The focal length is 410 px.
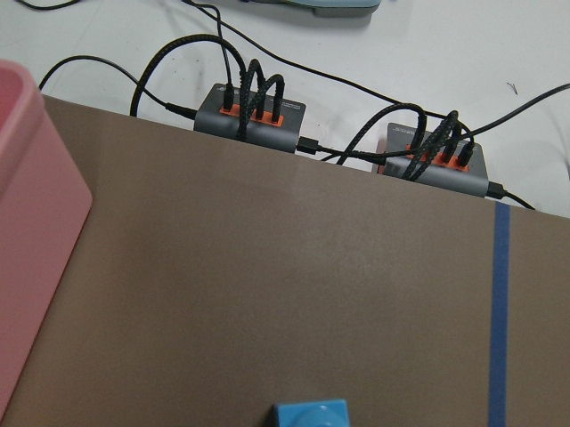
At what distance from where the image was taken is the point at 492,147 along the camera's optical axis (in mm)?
423

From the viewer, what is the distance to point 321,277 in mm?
247

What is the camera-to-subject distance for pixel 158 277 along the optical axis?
238 millimetres

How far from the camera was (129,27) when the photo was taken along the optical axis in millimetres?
445

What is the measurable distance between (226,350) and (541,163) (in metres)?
0.374

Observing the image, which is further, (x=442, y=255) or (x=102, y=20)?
(x=102, y=20)

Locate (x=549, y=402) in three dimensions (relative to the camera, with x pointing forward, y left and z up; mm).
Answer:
(231, -149, -107)

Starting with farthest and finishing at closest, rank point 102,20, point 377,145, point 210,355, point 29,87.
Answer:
1. point 102,20
2. point 377,145
3. point 210,355
4. point 29,87

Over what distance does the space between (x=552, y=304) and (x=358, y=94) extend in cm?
27.1

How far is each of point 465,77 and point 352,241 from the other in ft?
0.996

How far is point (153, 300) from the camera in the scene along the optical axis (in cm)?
23.3

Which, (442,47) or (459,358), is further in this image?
(442,47)

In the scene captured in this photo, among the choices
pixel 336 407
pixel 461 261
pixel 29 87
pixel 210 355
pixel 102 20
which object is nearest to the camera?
pixel 29 87

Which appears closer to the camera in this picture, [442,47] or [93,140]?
[93,140]

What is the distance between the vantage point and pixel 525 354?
9.45 inches

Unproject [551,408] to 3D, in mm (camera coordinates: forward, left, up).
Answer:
(229, -149, -110)

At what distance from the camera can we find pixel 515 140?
430mm

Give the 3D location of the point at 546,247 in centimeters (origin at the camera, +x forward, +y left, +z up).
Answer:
(26.8, -17.0, -2.3)

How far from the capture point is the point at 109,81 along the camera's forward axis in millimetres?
416

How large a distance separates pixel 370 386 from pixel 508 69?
0.409 meters

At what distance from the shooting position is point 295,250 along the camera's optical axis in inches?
9.93

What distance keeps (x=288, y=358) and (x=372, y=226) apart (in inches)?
3.82

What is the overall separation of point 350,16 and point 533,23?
0.754 feet
